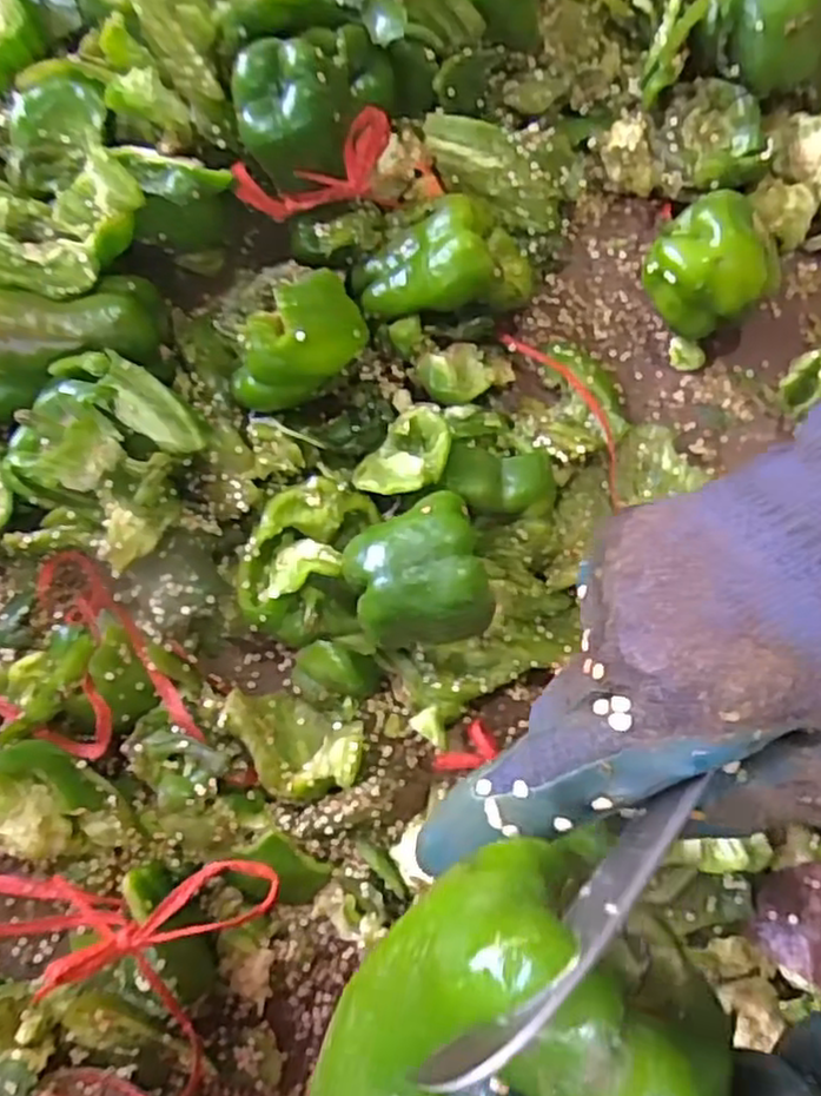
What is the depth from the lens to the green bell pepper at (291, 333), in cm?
47.8
